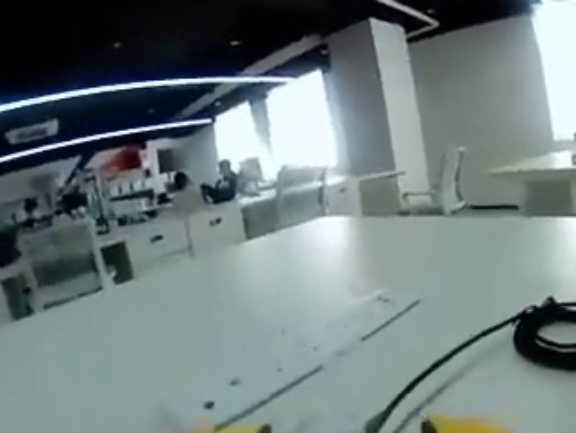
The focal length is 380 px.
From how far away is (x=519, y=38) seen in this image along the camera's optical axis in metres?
3.737

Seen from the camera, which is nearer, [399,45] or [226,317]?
[226,317]

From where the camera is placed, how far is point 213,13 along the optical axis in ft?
11.912

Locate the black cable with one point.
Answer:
[569,356]

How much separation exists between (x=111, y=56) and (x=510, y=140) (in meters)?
4.990

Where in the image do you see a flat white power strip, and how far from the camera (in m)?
(294, 358), 0.321 m

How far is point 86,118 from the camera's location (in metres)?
5.695

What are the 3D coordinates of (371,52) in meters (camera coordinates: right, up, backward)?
(0.961, 2.033, -4.267)

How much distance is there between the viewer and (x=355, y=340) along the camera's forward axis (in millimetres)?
335

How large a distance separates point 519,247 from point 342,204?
2.692 meters

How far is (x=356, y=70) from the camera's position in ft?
14.743

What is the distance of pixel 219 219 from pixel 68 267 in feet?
3.494

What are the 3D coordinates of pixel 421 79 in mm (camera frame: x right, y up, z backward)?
(1836, 1994, -4914)

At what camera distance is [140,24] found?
133.22 inches

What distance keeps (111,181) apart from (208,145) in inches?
70.61

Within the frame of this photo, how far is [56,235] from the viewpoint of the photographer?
5.829ft

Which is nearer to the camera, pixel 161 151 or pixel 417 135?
pixel 417 135

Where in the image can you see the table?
[25, 430]

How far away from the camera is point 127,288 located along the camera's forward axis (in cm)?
72.7

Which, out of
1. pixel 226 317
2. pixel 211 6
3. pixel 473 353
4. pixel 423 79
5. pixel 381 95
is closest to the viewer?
pixel 473 353
